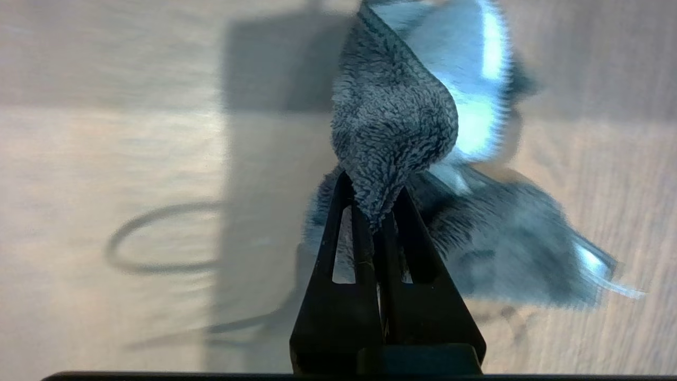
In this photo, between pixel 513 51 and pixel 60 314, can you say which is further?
pixel 60 314

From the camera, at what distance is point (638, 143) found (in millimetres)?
193

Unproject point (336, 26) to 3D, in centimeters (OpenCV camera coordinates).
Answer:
(-0.1, -8.6, 18.3)

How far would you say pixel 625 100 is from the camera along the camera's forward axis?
185 mm

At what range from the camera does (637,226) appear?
0.686 feet

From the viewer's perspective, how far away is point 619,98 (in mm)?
185

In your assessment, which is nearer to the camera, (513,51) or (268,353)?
(513,51)

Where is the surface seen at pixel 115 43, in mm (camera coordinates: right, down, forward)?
(-122, -80, 191)

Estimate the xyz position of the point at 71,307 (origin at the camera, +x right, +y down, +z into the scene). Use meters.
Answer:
(-0.191, 0.084, 0.248)

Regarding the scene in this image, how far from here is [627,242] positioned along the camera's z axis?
8.38 inches

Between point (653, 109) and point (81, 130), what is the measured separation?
0.322 meters

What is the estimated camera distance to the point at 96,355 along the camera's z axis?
0.851ft

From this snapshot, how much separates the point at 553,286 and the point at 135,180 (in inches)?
10.10

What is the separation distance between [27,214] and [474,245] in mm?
275

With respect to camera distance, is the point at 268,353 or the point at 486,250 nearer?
the point at 486,250

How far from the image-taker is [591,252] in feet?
0.668

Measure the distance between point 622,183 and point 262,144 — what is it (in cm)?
21.2

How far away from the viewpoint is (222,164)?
20.9 cm

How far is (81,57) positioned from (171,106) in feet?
0.176

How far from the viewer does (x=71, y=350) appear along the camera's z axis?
0.851 feet

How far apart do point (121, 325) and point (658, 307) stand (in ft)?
1.211
